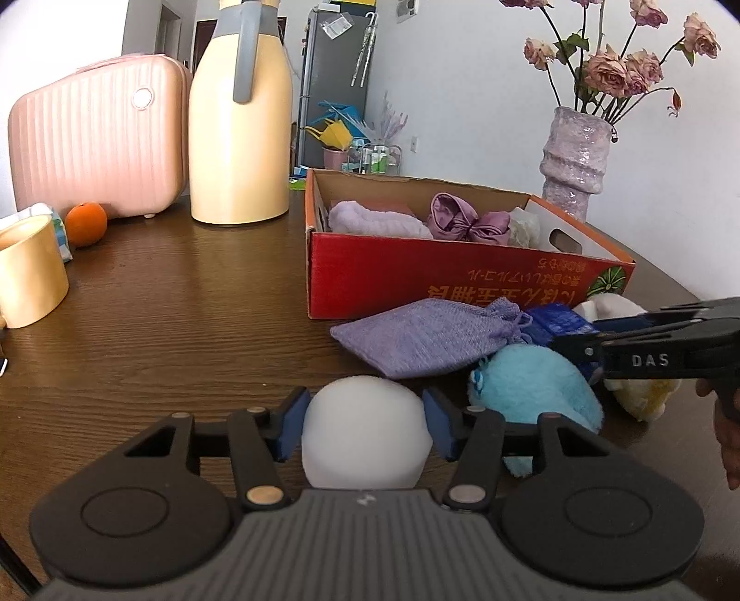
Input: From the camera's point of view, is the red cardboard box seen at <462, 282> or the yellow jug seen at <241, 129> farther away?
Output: yellow jug
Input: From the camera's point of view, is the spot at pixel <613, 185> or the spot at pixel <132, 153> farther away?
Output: spot at pixel <613, 185>
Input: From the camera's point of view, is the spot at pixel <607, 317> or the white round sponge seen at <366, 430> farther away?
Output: spot at pixel <607, 317>
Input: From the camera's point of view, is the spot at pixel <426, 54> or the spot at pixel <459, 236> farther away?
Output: spot at pixel <426, 54>
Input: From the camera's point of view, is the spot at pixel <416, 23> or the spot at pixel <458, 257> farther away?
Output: spot at pixel <416, 23>
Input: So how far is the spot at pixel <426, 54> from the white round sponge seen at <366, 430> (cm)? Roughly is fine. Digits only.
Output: 204
